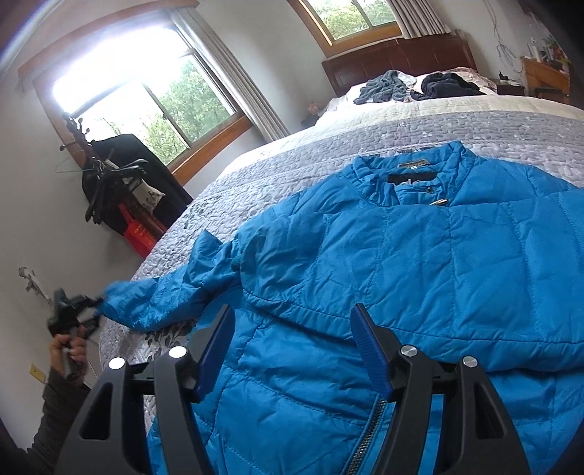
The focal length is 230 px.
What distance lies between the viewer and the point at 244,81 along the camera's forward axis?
173.6 cm

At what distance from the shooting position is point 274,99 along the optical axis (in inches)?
89.81

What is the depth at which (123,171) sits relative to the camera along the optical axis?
886 millimetres

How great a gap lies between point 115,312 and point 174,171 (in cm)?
147.7

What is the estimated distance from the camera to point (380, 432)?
9.4 centimetres

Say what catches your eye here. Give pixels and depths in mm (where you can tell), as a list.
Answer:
- headboard (402, 59)
- sleeve (168, 296): 315 mm
- blue jacket (420, 263): 159 mm

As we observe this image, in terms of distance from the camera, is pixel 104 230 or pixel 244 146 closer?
pixel 104 230

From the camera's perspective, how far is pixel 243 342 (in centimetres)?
20.1

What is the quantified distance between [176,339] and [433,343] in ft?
1.070

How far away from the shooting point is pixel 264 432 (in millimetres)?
124

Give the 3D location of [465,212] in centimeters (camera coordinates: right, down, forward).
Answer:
(16.5, -3.6, 16.5)

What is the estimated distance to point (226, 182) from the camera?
713 millimetres

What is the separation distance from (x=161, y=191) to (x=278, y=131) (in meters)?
1.508

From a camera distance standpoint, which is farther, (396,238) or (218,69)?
(218,69)

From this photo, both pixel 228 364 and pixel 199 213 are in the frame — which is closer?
pixel 228 364

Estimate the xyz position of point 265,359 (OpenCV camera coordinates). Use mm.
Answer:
(-23, 91, 171)

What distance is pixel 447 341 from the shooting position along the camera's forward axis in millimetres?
109

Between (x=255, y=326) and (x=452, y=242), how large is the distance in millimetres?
198
